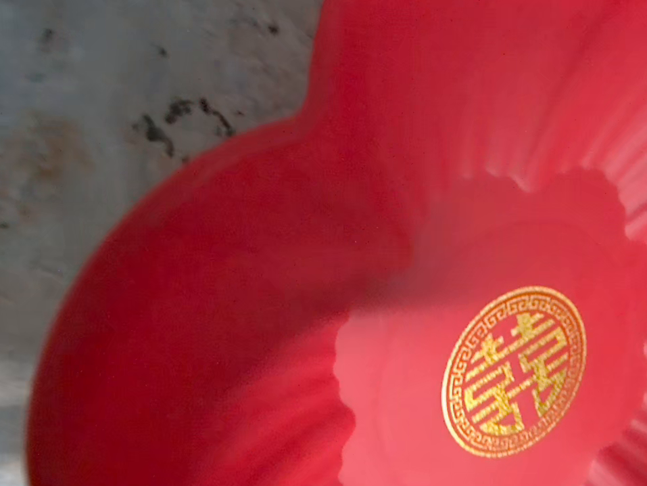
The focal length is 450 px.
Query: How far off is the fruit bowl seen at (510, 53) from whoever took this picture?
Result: Somewhere near 0.113m.
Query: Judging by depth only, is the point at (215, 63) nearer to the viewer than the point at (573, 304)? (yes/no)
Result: yes
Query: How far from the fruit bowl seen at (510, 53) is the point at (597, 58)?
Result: I'd say 0.027m.
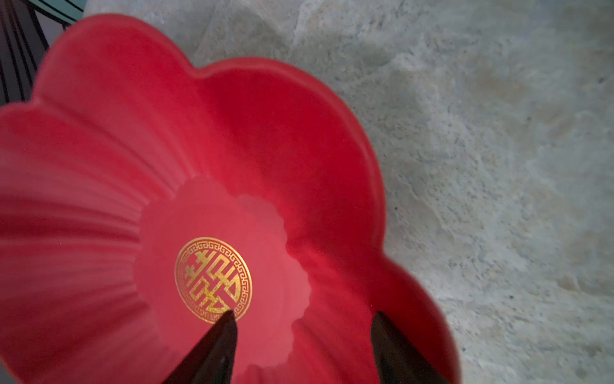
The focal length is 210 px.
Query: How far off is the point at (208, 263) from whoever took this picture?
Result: Somewhere near 0.145m.
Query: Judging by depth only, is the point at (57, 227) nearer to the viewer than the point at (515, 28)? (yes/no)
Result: no
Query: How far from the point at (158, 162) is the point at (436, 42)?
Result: I'd say 0.163m.
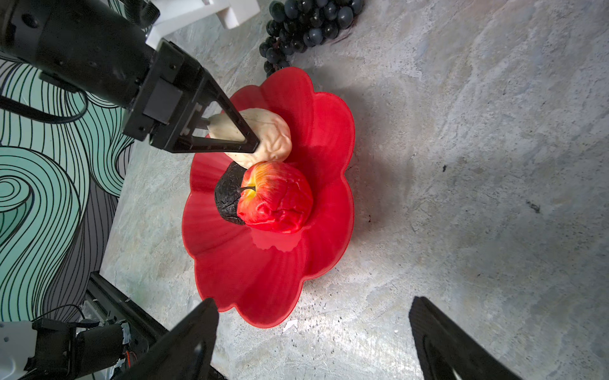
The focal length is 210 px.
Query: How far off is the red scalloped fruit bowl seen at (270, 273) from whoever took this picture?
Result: Somewhere near 0.230m.
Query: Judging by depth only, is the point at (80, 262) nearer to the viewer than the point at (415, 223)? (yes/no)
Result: no
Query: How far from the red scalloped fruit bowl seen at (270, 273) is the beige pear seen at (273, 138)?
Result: I'd say 0.133m.
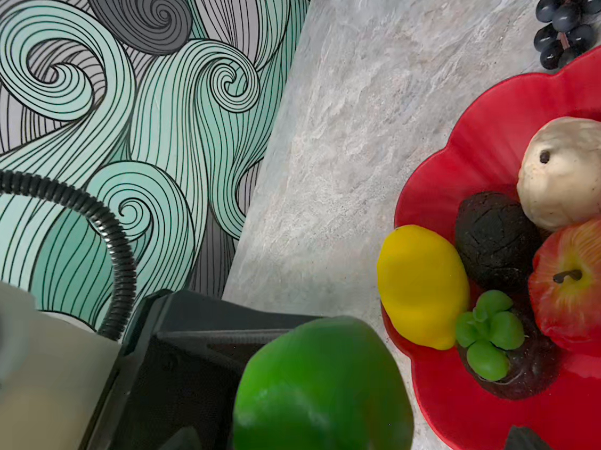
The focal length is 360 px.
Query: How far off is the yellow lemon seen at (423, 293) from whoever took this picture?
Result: Somewhere near 0.238m.
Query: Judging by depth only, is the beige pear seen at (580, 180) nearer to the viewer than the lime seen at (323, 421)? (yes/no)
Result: no
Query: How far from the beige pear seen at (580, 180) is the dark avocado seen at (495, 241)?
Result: I'd say 0.062m.
